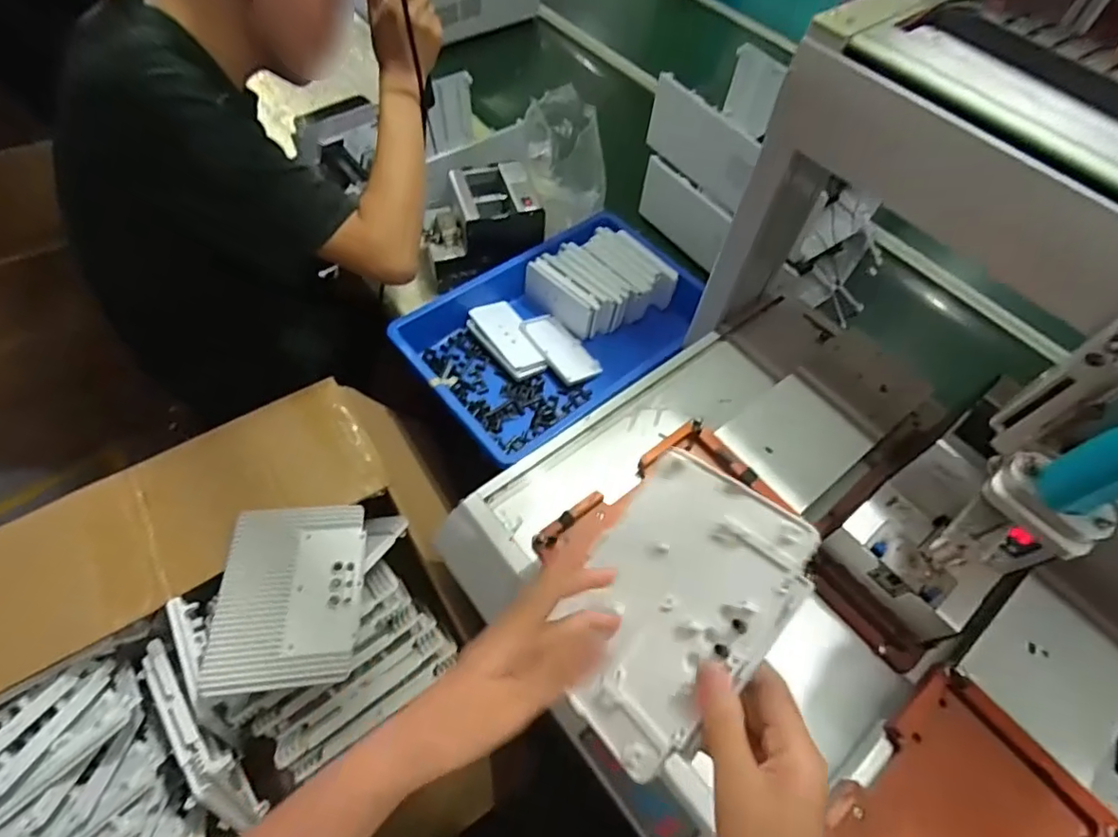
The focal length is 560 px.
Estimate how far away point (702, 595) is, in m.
0.38
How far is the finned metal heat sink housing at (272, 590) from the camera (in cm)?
57.5
